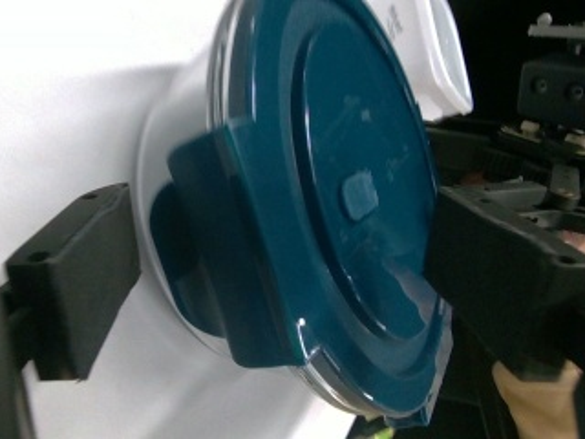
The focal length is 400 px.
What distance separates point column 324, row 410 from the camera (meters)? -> Approximately 0.201m.
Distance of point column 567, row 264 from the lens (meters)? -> Looks like 0.073m.
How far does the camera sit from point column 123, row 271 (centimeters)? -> It's about 9.0cm away.
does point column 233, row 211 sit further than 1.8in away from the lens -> yes
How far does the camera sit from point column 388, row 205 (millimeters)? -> It's about 122mm away.
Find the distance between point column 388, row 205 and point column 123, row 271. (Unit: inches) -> Just about 3.0in.
